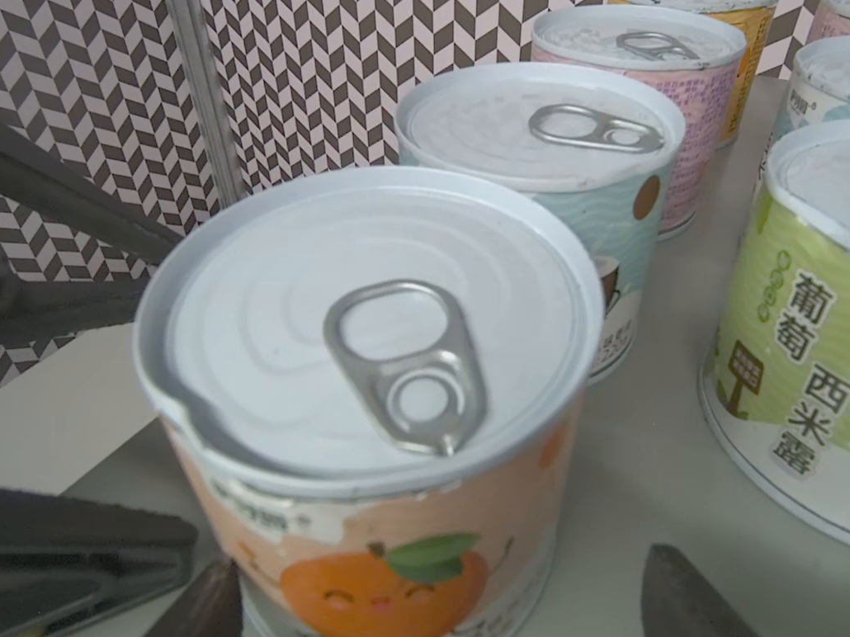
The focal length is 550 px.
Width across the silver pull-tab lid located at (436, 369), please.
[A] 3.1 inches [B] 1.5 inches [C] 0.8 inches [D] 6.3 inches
[C]
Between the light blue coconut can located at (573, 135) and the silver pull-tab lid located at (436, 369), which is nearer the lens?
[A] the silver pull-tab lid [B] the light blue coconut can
[A]
